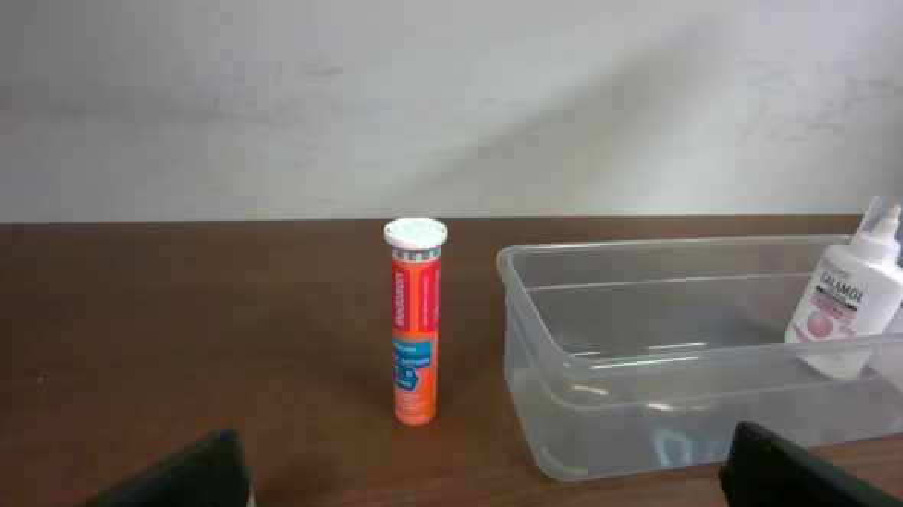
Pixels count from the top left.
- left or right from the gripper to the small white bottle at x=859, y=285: Right.
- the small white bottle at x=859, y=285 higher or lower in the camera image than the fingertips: Higher.
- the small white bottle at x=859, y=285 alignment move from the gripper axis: Right 27.4 cm, then down 9.5 cm.
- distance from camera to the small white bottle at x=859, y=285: 36.6 cm.
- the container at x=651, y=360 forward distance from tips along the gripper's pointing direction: 13.8 cm.
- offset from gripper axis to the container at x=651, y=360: Right 8.2 cm, then down 7.7 cm.
